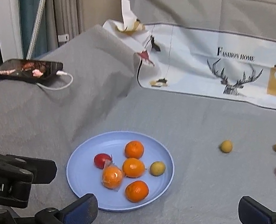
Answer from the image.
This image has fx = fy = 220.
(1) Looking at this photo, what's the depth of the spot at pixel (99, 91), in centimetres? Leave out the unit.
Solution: 52.8
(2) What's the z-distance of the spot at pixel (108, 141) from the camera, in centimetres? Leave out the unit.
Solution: 47.5
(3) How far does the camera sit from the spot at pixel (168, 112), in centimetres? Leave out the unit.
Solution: 60.1
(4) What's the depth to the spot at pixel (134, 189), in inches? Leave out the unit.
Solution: 13.6
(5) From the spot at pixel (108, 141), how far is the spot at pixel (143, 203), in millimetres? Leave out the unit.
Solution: 170
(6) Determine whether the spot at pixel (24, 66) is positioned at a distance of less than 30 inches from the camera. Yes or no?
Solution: yes
